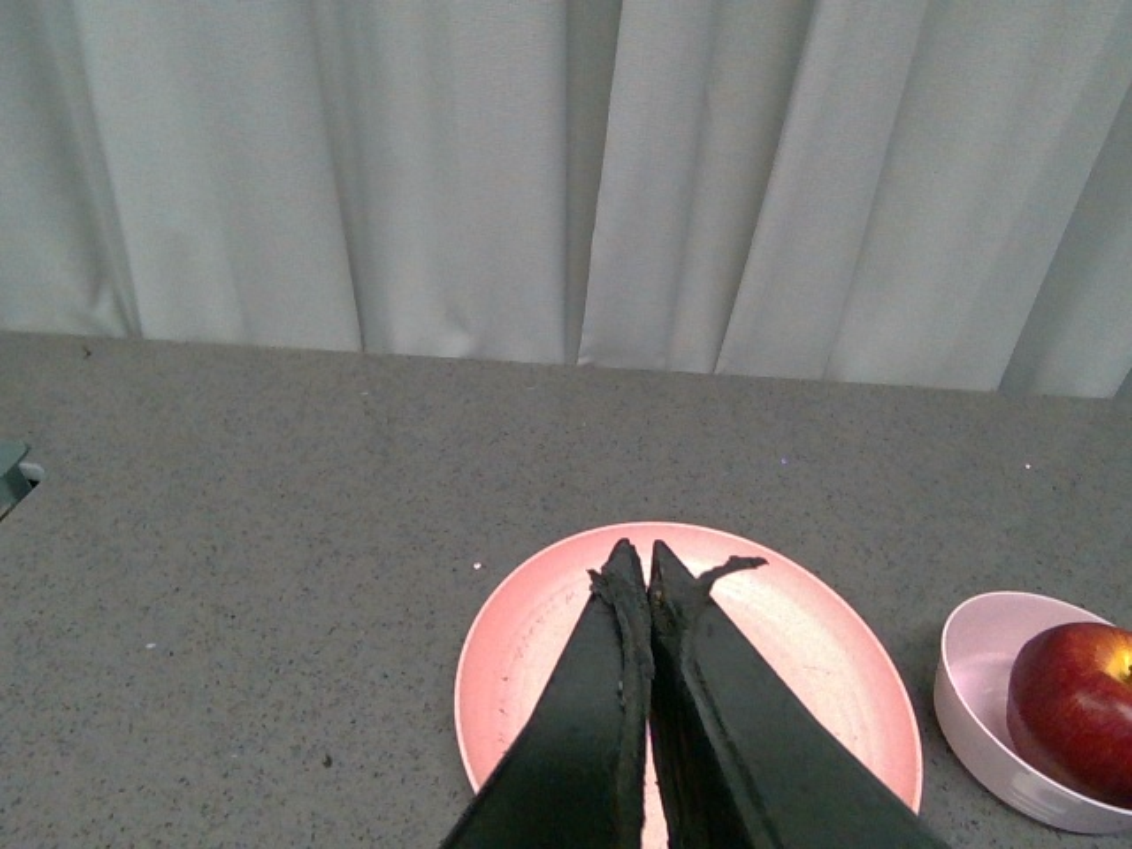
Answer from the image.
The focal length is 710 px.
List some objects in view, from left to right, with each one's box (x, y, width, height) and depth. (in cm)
1. gray curtain: [0, 0, 1132, 396], 55.9 cm
2. pink plate: [455, 522, 467, 327], 39.7 cm
3. pink bowl: [934, 591, 198, 244], 40.1 cm
4. red apple: [1006, 623, 126, 185], 32.2 cm

